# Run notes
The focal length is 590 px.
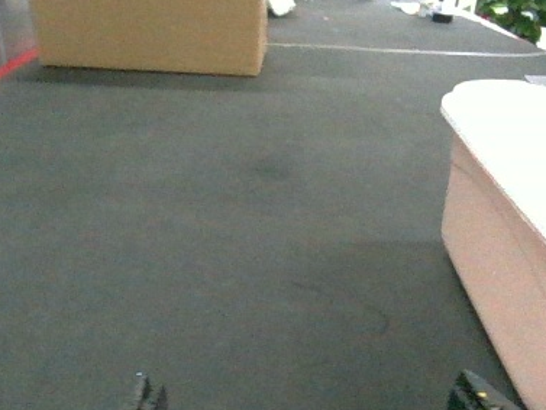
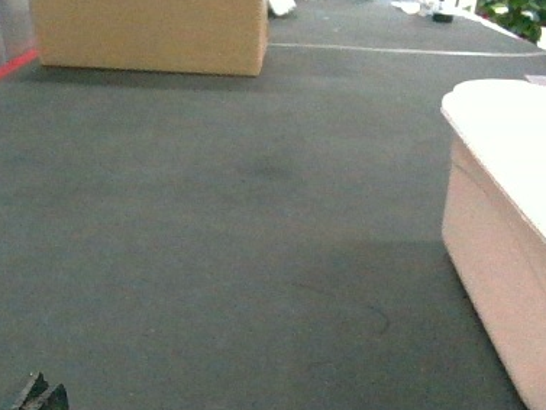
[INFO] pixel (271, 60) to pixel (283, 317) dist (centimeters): 97.6
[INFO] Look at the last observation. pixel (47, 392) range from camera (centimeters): 9.0
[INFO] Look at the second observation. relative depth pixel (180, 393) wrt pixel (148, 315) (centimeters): -7.8
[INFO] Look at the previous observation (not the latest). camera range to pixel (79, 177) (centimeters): 71.7
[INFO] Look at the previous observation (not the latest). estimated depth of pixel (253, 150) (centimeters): 82.8
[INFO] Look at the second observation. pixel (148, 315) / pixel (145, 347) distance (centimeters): 4.1
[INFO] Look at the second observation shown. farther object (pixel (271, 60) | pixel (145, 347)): pixel (271, 60)
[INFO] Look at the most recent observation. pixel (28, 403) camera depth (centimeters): 8.4
